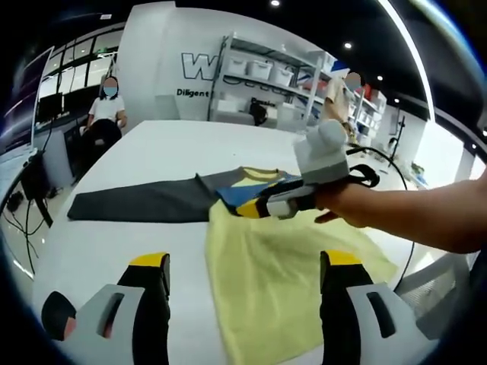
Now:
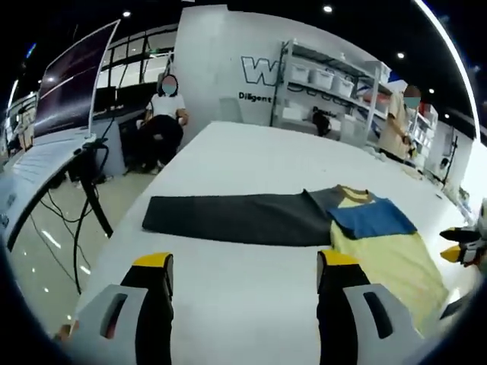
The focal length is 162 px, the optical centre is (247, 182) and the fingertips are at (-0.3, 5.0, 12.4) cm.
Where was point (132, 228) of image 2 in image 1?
[62, 220]
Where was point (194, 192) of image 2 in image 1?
[110, 185]
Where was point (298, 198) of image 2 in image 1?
[189, 181]
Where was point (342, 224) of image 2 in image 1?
[228, 202]
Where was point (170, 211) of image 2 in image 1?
[88, 202]
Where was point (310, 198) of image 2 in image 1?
[199, 181]
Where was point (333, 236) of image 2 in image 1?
[212, 212]
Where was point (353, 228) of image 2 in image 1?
[239, 205]
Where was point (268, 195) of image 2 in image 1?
[162, 182]
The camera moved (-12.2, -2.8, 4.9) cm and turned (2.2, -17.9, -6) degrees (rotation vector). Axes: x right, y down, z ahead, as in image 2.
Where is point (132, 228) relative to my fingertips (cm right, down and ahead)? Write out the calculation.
Match in image 1: (62, 220)
Lens distortion: too large to triangulate
Depth by eye ≈ 19.7 cm
Right of the camera ≈ -18.0 cm
Down from the camera ≈ 7.2 cm
Offset = (right, down, depth) − fingertips = (-18.0, 7.2, 19.7) − (-0.3, 5.0, 12.4) = (-17.7, 2.2, 7.3) cm
Would the fingertips close on that exact spot? no
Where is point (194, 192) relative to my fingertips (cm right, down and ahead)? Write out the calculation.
Match in image 1: (110, 185)
Lens distortion: too large to triangulate
Depth by eye ≈ 30.5 cm
Right of the camera ≈ -10.4 cm
Down from the camera ≈ 1.9 cm
Offset = (right, down, depth) − fingertips = (-10.4, 1.9, 30.5) − (-0.3, 5.0, 12.4) = (-10.1, -3.1, 18.1) cm
Would the fingertips close on that exact spot? no
